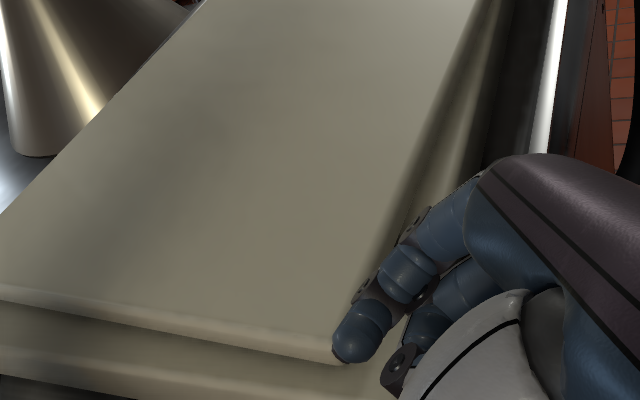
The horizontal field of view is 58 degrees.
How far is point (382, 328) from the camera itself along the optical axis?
0.149 meters

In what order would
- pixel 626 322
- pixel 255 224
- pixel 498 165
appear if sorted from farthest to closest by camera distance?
1. pixel 255 224
2. pixel 498 165
3. pixel 626 322

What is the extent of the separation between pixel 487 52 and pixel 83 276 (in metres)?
0.231

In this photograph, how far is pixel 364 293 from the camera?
152 mm

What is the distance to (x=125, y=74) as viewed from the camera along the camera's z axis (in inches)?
23.25

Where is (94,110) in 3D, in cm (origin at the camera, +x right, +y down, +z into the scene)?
(-22.7, -9.0, 58.7)

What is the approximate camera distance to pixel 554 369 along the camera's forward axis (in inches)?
2.77

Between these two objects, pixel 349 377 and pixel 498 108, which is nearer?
pixel 349 377

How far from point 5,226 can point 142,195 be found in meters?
0.093

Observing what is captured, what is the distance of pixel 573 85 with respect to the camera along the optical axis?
1.446ft

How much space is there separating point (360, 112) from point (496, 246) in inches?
7.65

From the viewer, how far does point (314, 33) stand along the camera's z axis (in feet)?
1.200

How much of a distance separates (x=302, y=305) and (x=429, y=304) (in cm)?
7.1

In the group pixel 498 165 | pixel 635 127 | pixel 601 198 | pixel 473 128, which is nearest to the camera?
pixel 601 198

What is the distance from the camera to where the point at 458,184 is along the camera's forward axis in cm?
24.8

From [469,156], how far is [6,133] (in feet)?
2.110

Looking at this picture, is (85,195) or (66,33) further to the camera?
(66,33)

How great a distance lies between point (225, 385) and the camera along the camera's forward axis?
0.699 ft

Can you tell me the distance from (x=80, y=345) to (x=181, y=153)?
0.112 metres

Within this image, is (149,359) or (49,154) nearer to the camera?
(149,359)

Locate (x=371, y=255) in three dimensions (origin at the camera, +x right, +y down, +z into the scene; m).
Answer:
(0.019, 0.020, 0.213)

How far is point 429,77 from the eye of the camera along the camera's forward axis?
11.12 inches

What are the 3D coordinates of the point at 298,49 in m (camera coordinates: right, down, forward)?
(-0.013, -0.092, 0.358)
